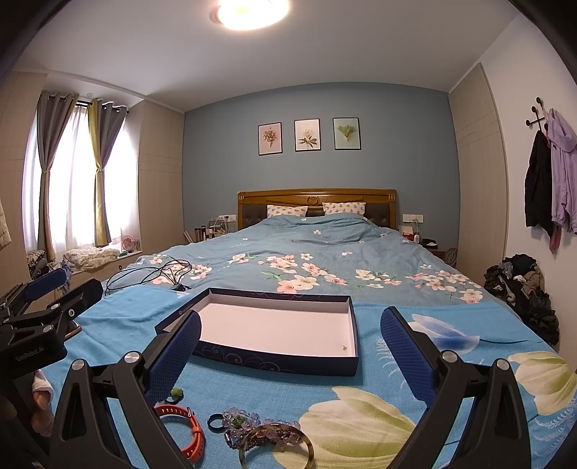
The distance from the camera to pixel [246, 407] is 18.8 centimetres.
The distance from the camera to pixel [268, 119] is 233.0 centimetres.
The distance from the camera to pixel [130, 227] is 215.8 centimetres.
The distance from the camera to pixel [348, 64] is 163.1 centimetres.
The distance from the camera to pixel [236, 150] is 250.3 centimetres.
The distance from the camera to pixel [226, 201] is 266.8 centimetres.
